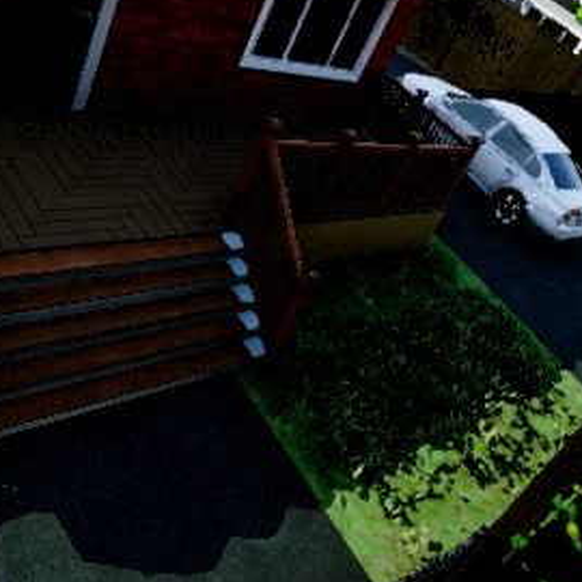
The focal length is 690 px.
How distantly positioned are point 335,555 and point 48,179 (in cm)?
385

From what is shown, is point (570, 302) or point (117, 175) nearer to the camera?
point (117, 175)

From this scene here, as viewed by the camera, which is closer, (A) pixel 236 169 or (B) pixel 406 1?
(A) pixel 236 169

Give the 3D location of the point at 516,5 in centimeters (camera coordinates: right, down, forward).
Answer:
(593, -756, 1689)

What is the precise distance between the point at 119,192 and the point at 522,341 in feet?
17.6

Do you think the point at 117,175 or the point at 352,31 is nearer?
the point at 117,175

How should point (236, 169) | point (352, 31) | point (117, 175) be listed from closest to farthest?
point (117, 175) → point (236, 169) → point (352, 31)

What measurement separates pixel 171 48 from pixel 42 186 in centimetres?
220

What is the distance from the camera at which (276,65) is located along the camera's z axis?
26.9 ft

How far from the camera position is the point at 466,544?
455 centimetres

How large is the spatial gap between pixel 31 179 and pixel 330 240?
3.14 metres

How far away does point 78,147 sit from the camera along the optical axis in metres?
6.68

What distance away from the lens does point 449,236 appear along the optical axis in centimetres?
1013

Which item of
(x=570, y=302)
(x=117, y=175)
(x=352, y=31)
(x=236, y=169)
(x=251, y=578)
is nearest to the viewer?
(x=251, y=578)

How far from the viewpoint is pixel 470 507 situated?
638 centimetres

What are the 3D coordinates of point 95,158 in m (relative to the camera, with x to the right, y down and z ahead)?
(-1.76, -1.26, 6.66)

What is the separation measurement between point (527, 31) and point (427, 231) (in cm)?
862

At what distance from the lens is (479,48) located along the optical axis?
15921 mm

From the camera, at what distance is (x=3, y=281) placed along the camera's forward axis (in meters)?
5.26

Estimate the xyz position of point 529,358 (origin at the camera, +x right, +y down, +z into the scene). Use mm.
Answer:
(3061, 851, 8557)

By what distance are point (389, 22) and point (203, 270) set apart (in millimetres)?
4590

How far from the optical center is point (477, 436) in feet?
23.3

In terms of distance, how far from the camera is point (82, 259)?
222 inches
